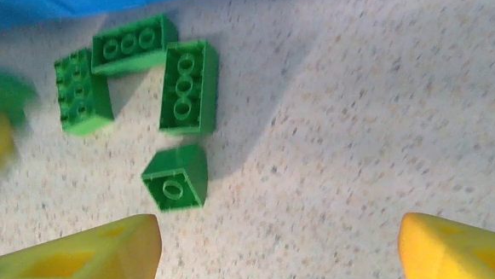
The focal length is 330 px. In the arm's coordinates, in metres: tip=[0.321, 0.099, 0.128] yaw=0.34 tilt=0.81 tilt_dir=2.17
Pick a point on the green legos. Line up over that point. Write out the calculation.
Green legos: at (188, 87)
Where the gripper would land: (328, 223)
Offset right in the picture ≈ -0.091 m
Offset up in the picture ≈ 0.091 m
Picture right, in the arm's axes = (cos(yaw), sin(yaw)) = (cos(0.34), sin(0.34)) = (0.943, 0.333)
Picture up, in the arm's axes = (-sin(yaw), cos(yaw)) = (-0.333, 0.943)
Move = offset right × picture right + offset up × picture up = -0.091 × (0.943, 0.333) + 0.091 × (-0.333, 0.943) = (-0.116, 0.056) m
Goal = tip + move = (0.321, 0.099) + (-0.116, 0.056) = (0.205, 0.155) m
Length of the move = √((-0.116)² + 0.056²) = 0.129 m
Lined up before the move (within 0.02 m)? 0.129 ≥ 0.02, so no
